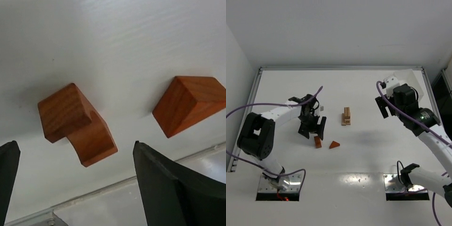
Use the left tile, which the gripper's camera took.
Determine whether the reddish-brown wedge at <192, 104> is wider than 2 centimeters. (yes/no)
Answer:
Yes.
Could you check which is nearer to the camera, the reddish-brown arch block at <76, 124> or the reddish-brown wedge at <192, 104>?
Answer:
The reddish-brown arch block.
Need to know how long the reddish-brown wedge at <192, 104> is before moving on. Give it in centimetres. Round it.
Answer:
6 centimeters.
